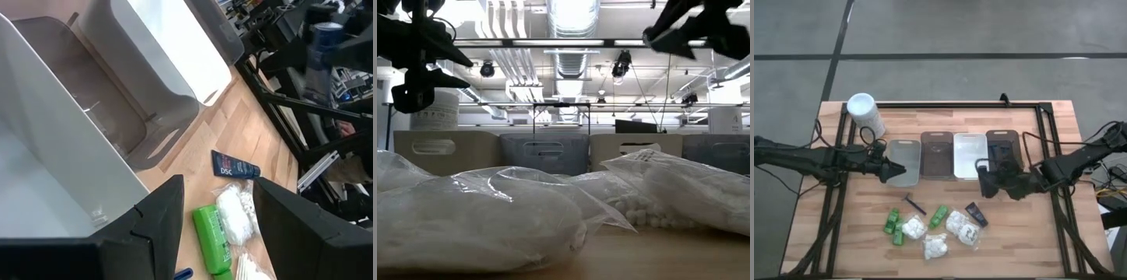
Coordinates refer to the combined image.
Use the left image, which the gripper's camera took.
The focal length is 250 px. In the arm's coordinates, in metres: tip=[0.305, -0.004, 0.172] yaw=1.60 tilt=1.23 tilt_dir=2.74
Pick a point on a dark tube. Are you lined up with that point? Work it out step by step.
Dark tube: at (235, 166)
Where the gripper would land, going straight down: (47, 253)
Offset right in the picture ≈ 0.241 m
Offset up in the picture ≈ 0.186 m
Picture right, in the arm's axes = (cos(yaw), sin(yaw)) = (cos(1.60), sin(1.60)) = (-0.029, 1.000)
Picture up, in the arm's axes = (-sin(yaw), cos(yaw)) = (-1.000, -0.029)
Move = offset right · picture right + offset up · picture up = 0.241 · (-0.029, 1.000) + 0.186 · (-1.000, -0.029) = (-0.193, 0.236) m
Goal = tip + move = (0.305, -0.004) + (-0.193, 0.236) = (0.112, 0.232) m
Distance to move = √((-0.193)² + 0.236²) = 0.305 m
Lined up (within 0.02 m)? 0.305 ≥ 0.02, so no
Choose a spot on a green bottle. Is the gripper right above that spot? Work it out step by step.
Green bottle: at (211, 232)
Where the gripper would land, going straight down: (47, 253)
Offset right in the picture ≈ 0.168 m
Offset up in the picture ≈ 0.053 m
Picture right, in the arm's axes = (cos(yaw), sin(yaw)) = (cos(1.60), sin(1.60)) = (-0.029, 1.000)
Picture up, in the arm's axes = (-sin(yaw), cos(yaw)) = (-1.000, -0.029)
Move = offset right · picture right + offset up · picture up = 0.168 · (-0.029, 1.000) + 0.053 · (-1.000, -0.029) = (-0.058, 0.166) m
Goal = tip + move = (0.305, -0.004) + (-0.058, 0.166) = (0.247, 0.162) m
Distance to move = √((-0.058)² + 0.166²) = 0.176 m
Lined up (within 0.02 m)? 0.176 ≥ 0.02, so no
